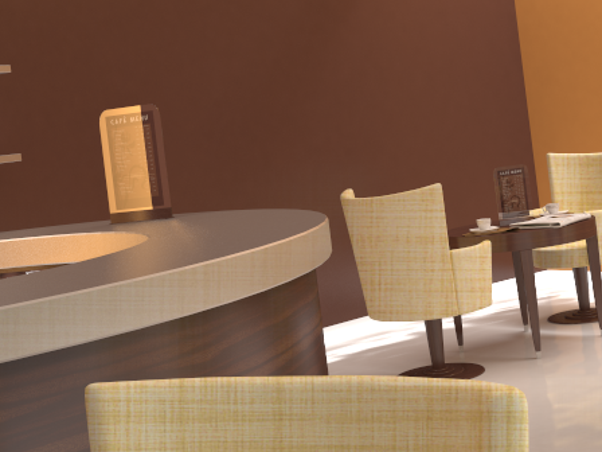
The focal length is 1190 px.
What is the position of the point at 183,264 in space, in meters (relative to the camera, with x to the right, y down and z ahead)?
(-0.25, 0.08, 2.58)

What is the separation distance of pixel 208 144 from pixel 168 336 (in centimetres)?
462

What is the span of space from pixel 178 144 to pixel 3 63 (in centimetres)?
123

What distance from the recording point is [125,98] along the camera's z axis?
668 centimetres

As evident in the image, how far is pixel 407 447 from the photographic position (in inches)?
66.1

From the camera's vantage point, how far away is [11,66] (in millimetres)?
6095

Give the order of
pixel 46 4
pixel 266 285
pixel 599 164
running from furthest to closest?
pixel 599 164
pixel 46 4
pixel 266 285

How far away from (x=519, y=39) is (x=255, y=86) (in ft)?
7.94

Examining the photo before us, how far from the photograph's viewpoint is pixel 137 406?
71.5 inches

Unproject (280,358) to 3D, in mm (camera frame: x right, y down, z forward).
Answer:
(-47, 313, 2907)

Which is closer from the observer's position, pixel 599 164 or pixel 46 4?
pixel 46 4

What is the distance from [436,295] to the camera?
5921 millimetres

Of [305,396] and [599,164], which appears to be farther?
[599,164]

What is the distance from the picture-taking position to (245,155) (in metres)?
7.29

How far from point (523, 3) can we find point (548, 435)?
4.56 metres

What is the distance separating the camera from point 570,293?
8275 mm

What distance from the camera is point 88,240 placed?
4.11 meters

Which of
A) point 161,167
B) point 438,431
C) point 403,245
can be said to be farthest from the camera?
point 403,245

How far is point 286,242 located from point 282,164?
4.64 meters

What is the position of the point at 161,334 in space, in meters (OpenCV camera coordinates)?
(-0.28, 0.22, 2.54)

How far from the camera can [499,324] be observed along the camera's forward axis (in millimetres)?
7485

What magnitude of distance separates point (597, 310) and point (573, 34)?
2.46 metres

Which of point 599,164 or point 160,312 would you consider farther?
point 599,164
